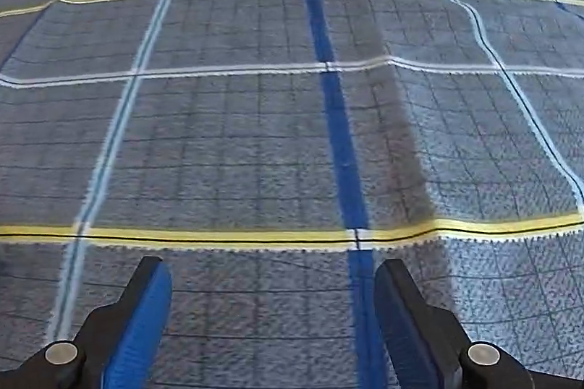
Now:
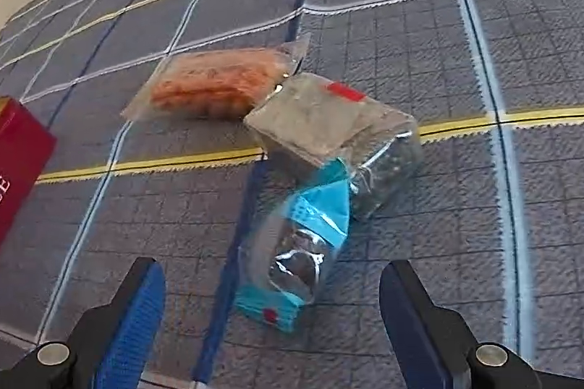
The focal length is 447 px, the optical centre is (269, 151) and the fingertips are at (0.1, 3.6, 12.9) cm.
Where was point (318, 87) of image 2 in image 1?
out of view
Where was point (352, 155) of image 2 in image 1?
out of view
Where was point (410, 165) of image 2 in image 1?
out of view
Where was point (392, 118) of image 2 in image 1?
out of view
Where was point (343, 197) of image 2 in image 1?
out of view
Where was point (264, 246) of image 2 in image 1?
out of view
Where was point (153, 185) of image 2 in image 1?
out of view
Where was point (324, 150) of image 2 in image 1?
out of view
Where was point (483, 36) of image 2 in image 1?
[121, 136]
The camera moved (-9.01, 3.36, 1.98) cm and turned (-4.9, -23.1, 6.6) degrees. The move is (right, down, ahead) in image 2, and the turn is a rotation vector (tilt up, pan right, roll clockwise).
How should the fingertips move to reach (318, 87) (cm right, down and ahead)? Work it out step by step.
In image 1: out of view, so can't triangulate
Estimated depth ~ 17.6 cm
Right of the camera = (x - centre x) * depth / focal length = (318 - 269) * 17.6 / 447 = 1.9 cm
Down from the camera = (y - centre y) * depth / focal length = (87 - 151) * 17.6 / 447 = -2.5 cm
Offset = (right, down, depth) - fingertips = (1.9, -2.5, 17.6) - (0.1, 3.6, 12.9) = (1.8, -6.1, 4.7) cm
Between the fingers? no
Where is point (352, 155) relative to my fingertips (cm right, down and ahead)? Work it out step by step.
In image 1: out of view, so can't triangulate
Estimated depth ~ 14.7 cm
Right of the camera = (x - centre x) * depth / focal length = (352 - 269) * 14.7 / 447 = 2.7 cm
Down from the camera = (y - centre y) * depth / focal length = (155 - 151) * 14.7 / 447 = 0.1 cm
Offset = (right, down, depth) - fingertips = (2.7, 0.1, 14.7) - (0.1, 3.6, 12.9) = (2.6, -3.5, 1.8) cm
Between the fingers? no
